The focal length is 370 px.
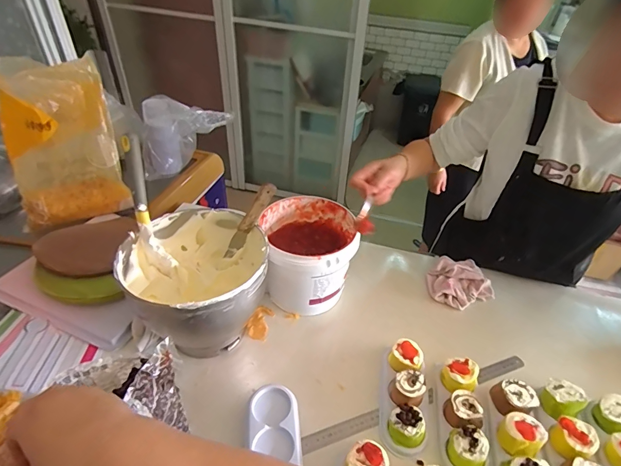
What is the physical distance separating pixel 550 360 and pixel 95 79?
47.97 inches

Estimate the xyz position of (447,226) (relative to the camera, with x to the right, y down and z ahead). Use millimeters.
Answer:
(408, -19, 1089)

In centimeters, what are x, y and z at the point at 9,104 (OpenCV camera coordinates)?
(-65.0, -27.6, 84.0)

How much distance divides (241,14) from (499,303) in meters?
2.350

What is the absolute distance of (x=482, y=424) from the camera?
0.630 metres

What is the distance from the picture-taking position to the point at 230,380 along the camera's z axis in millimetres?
693

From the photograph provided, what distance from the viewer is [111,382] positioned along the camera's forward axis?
1.369ft

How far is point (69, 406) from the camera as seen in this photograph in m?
0.287

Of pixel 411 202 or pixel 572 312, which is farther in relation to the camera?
pixel 411 202

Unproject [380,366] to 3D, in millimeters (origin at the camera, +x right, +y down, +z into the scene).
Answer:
(140, 267, 727)

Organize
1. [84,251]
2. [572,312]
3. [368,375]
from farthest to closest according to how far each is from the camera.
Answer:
1. [572,312]
2. [84,251]
3. [368,375]

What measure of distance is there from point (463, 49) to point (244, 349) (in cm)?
146.8

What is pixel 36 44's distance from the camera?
1.424 meters

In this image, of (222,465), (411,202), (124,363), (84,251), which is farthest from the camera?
(411,202)

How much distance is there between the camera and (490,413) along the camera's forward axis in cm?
64.7

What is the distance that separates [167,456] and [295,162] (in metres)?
2.636

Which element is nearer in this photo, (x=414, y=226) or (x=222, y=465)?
(x=222, y=465)

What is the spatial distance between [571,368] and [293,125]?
2.254m

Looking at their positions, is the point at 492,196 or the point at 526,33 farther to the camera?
the point at 526,33

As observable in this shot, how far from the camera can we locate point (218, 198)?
1.444 metres

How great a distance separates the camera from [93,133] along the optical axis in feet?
3.038

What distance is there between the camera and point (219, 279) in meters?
0.710

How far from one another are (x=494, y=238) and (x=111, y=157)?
0.966m
